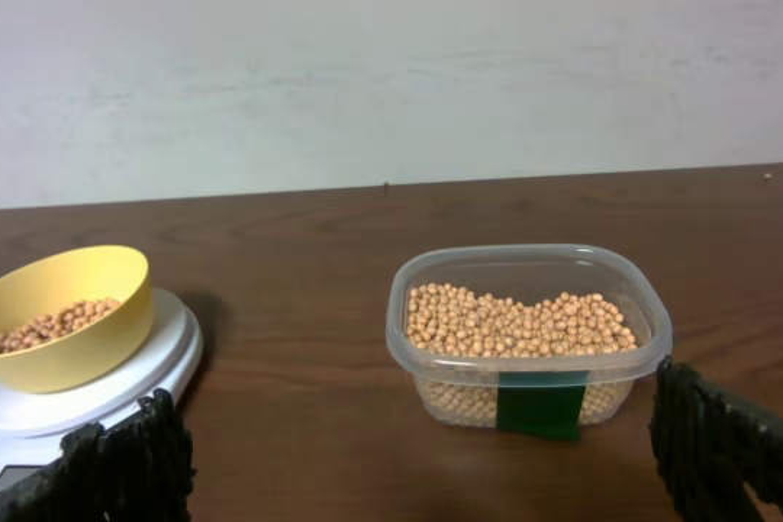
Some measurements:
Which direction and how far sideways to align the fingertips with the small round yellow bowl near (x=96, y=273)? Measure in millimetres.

237 millimetres left

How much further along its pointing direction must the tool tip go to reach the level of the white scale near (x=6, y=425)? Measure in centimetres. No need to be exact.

15 centimetres

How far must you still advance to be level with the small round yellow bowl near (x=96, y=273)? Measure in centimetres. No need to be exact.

25 centimetres

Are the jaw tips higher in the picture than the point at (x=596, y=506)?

yes

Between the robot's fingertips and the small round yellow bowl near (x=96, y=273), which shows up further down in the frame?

the robot's fingertips

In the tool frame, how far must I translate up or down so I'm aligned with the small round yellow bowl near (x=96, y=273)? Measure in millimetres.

87 millimetres down

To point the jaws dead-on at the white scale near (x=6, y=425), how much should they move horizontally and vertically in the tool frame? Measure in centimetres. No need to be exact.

25 centimetres left, then 14 centimetres down

